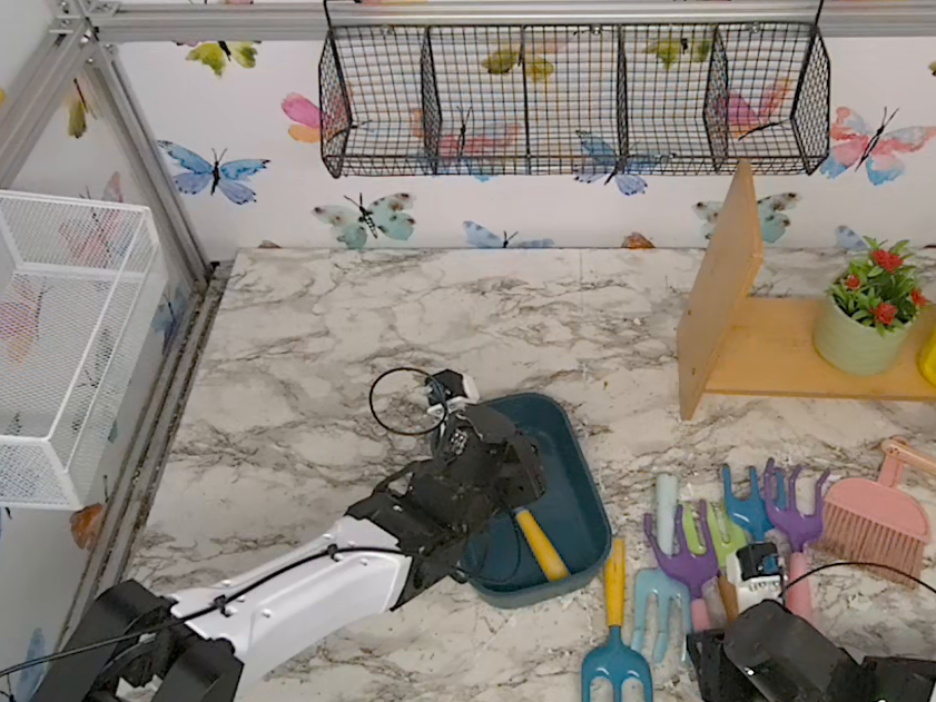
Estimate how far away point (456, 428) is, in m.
0.670
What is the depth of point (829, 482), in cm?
99.8
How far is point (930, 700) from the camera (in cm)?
59.8
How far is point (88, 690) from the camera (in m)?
0.444
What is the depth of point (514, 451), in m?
0.699
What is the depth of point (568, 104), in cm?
101.7
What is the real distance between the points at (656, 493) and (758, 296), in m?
0.364
